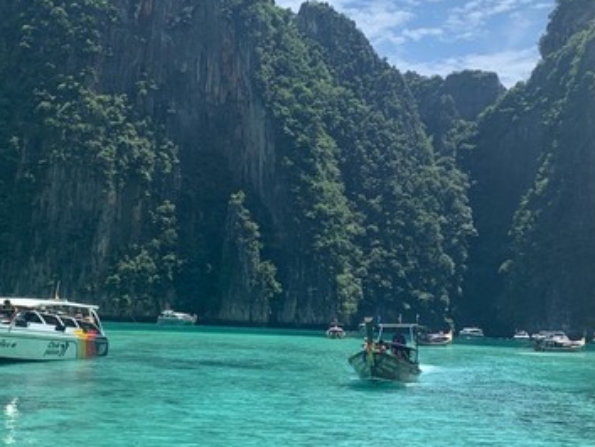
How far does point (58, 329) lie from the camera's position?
109ft

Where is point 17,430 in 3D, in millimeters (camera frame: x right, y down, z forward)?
(-5618, 4154, 17129)

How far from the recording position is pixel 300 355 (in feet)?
178

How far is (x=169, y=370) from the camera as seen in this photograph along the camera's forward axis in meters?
36.2

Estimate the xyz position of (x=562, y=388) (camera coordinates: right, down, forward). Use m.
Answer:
(10.94, 6.92, 38.05)

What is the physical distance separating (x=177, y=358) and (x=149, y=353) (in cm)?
350

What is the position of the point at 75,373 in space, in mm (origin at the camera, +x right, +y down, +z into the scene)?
(-7874, 5289, 30321)

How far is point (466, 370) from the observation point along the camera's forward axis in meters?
48.8

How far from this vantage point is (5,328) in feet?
98.8

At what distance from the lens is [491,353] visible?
2920 inches

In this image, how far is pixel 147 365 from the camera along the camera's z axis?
3812 centimetres

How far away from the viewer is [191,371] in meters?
36.0

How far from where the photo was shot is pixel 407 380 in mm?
35541
